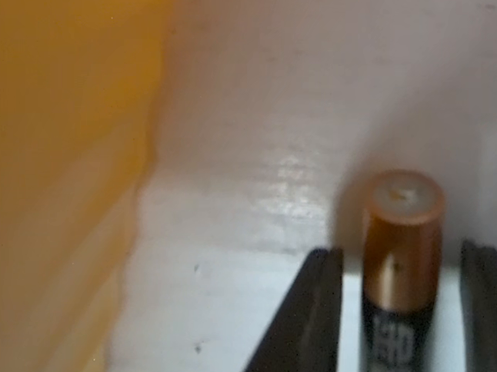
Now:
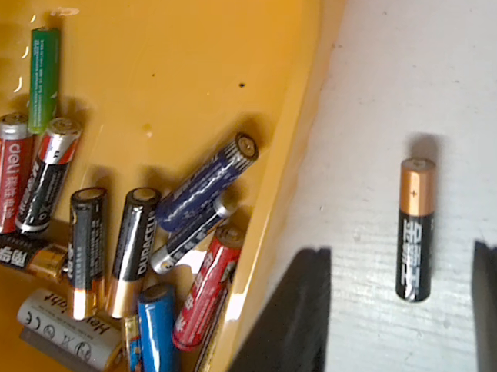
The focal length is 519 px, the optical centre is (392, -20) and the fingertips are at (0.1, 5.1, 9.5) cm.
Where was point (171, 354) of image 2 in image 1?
out of view
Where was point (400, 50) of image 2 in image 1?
out of view
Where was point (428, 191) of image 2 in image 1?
[428, 257]
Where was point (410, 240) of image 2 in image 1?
[388, 357]
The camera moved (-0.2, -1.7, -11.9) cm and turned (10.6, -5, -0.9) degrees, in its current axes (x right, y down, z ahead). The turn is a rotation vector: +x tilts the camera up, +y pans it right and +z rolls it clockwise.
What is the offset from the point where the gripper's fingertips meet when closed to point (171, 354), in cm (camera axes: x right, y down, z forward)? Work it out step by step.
Match in image 1: out of view, so can't triangulate
Estimated depth ~ 21.6 cm
Right of the camera ~ -9.2 cm
Down from the camera ~ 14.6 cm
From the fingertips = (right, down, depth) - fingertips = (-9.2, 14.6, 21.6) - (0.1, 5.1, 9.5) = (-9.3, 9.5, 12.1) cm
Between the fingers? no
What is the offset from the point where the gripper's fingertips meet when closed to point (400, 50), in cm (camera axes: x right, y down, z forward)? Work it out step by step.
Match in image 1: out of view, so can't triangulate
Estimated depth ~ 20.6 cm
Right of the camera ~ 0.3 cm
Down from the camera ~ 2.6 cm
From the fingertips = (right, down, depth) - fingertips = (0.3, 2.6, 20.6) - (0.1, 5.1, 9.5) = (0.2, -2.5, 11.1) cm
Between the fingers? no
